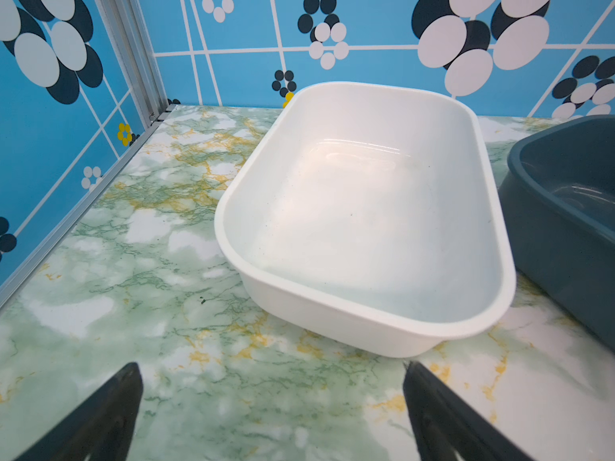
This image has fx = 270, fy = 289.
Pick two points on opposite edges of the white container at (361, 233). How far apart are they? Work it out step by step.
Physical size ≈ 17.3 cm
Opposite edges: (223, 252), (496, 189)
Apparent size = √((496 − 223)² + (252 − 189)²) = 280 px
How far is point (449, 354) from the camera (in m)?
0.17
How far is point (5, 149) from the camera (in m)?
0.26
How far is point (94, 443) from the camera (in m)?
0.07
